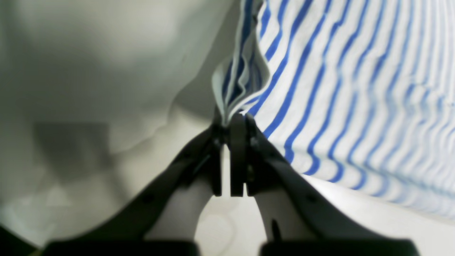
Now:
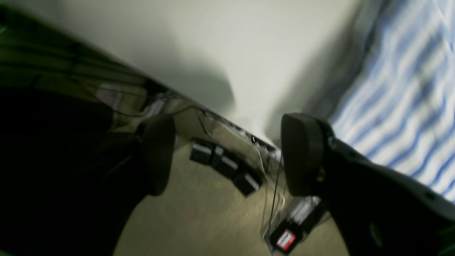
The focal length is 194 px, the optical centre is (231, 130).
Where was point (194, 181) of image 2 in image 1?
hidden
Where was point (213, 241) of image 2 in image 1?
out of view
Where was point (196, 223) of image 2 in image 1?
out of view
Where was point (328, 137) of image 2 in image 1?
on the gripper
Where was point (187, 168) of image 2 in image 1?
hidden
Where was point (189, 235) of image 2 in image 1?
out of view
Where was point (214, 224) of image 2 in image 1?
out of view
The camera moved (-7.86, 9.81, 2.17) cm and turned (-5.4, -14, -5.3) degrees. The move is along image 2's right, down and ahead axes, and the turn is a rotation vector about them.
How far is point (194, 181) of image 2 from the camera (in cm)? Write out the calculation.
Same point in image 1: hidden, so can't triangulate
Estimated depth ≈ 97.4 cm
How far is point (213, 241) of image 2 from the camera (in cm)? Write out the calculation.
Same point in image 1: out of view, so can't triangulate
Estimated depth ≈ 100.2 cm
